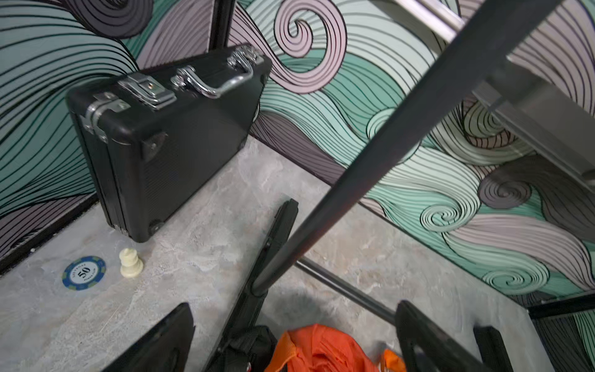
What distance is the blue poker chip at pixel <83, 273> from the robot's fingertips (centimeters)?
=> 33.2 centimeters
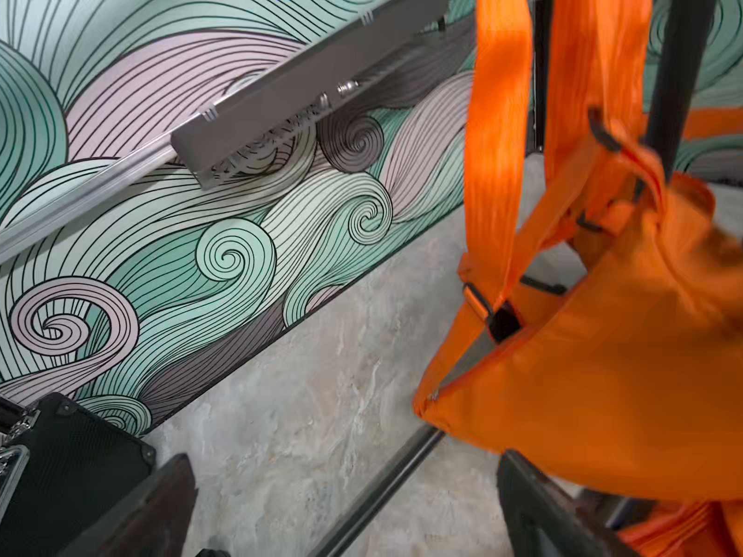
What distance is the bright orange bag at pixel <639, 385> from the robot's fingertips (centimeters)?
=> 23.7 centimeters
